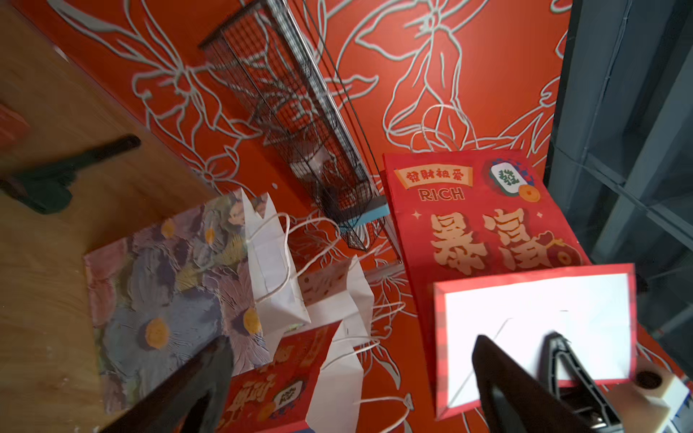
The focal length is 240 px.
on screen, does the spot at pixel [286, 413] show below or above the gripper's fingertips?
below
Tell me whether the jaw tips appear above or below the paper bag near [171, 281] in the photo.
below
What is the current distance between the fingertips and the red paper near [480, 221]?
239 mm
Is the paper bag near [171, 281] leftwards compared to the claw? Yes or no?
yes
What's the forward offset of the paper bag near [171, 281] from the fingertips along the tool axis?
182 mm
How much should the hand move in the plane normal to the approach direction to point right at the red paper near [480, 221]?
149 mm right; 50 mm down
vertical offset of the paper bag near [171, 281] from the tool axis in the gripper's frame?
136 mm down
